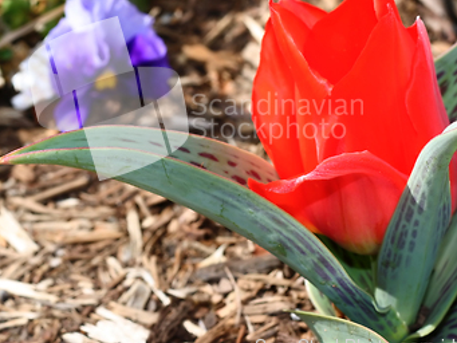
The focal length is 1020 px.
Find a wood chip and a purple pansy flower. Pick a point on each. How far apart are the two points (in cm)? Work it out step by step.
Wood chip: pixel (7, 286), depth: about 37.5 cm
Purple pansy flower: pixel (94, 60), depth: about 39.4 cm
Gap in the image plane: about 8.9 cm
Depth gap = 39.4 - 37.5 = 1.9 cm
Distance = sqrt(gap in the image plane^2 + depth gap^2) = sqrt(8.9^2 + 1.9^2) = 9.1 cm
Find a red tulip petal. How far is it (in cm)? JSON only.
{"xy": [429, 106], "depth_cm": 24.8}
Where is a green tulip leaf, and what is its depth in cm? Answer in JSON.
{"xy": [211, 198], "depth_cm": 24.2}
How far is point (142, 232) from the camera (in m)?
0.39
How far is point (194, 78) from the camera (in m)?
0.46
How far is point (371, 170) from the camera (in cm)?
24.4
